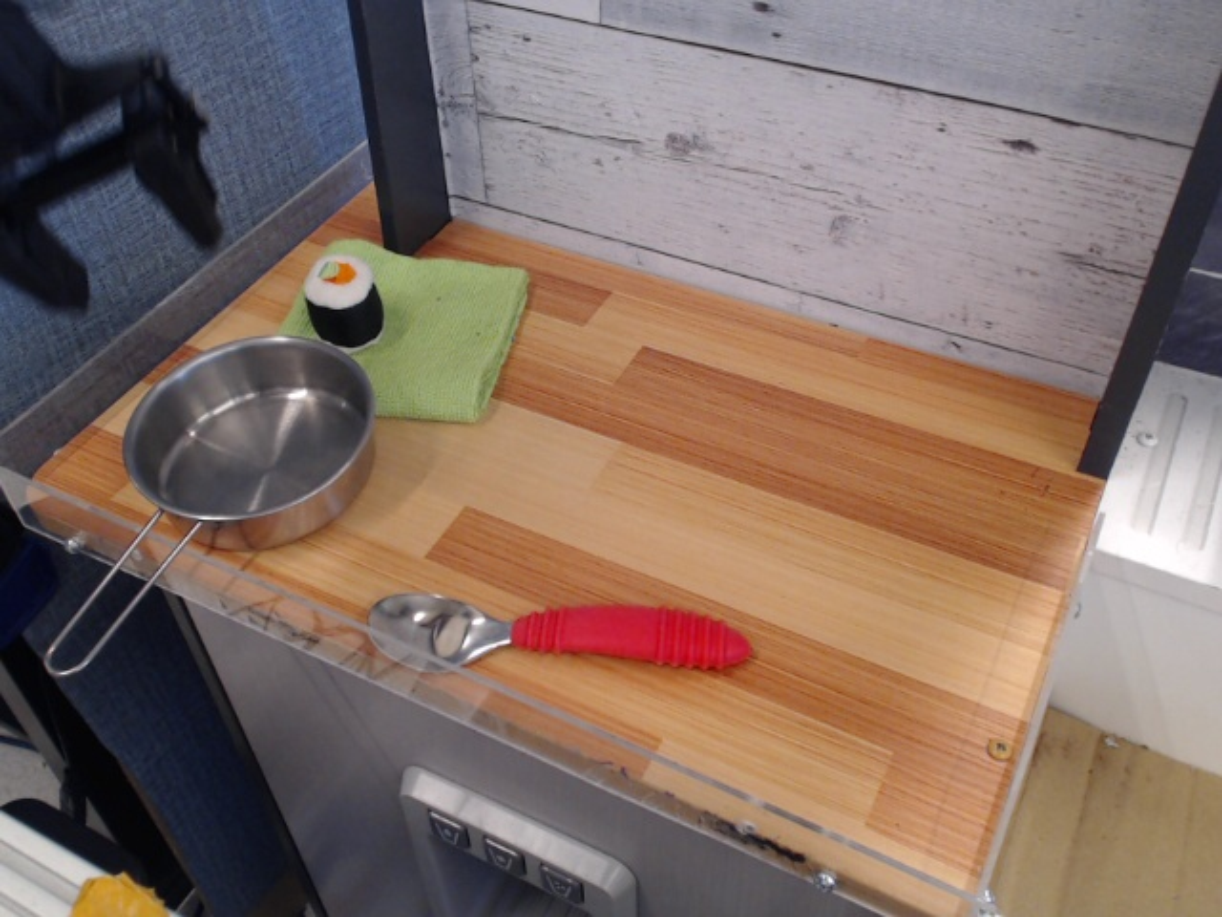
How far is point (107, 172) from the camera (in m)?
0.383
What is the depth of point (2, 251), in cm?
38.3
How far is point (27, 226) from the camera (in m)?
0.401
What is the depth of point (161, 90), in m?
0.369
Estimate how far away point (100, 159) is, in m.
0.378
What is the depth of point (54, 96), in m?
0.367
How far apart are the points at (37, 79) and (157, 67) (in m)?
0.037
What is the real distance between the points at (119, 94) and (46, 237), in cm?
7.6
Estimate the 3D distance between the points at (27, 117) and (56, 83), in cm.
2.6
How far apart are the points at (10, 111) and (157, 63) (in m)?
0.045
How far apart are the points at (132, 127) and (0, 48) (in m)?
0.042
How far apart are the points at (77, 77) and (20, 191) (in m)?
0.042
